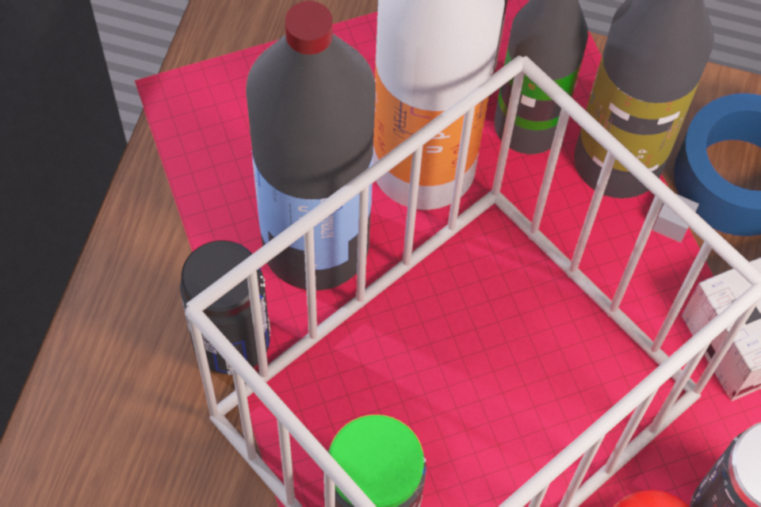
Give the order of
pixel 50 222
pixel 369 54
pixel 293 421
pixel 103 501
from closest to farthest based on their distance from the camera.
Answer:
pixel 293 421
pixel 103 501
pixel 369 54
pixel 50 222

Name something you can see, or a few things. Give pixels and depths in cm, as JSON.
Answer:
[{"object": "jar", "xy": [380, 462], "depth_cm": 99.3}]

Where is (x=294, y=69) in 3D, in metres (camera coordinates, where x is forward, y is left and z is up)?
(0.929, 0.055, 0.118)

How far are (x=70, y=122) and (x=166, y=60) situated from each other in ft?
1.03

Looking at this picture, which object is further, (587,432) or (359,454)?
(359,454)

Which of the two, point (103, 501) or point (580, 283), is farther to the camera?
point (580, 283)

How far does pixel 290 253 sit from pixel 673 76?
0.32 metres

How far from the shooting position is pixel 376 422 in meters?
1.01

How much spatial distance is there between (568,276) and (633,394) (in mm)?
275

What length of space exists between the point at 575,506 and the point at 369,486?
0.19 meters

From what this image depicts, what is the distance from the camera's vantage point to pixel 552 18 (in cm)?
107.7

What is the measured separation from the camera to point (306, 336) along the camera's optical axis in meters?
1.14

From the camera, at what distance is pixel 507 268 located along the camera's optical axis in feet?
3.88

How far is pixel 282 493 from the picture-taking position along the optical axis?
3.549ft

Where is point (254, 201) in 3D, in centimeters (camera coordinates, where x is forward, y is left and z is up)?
(120.2, 10.5, 4.3)

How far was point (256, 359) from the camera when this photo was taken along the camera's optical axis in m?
1.12

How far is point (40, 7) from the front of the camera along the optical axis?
137.0 cm

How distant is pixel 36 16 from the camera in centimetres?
136.6
